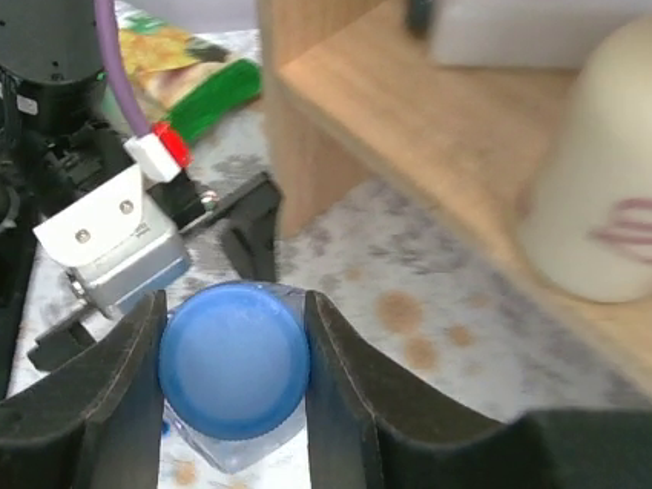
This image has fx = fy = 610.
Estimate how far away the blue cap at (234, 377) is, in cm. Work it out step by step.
True span ≈ 3.1 cm
Edge pixels: (234, 282), (234, 439)
Span in the image = 439 − 282 = 157 px
Depth = focal length × true span / span in the image = 610 × 3.1 / 157 = 12.0 cm
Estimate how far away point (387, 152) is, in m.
0.346
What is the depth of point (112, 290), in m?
0.222
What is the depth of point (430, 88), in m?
0.368
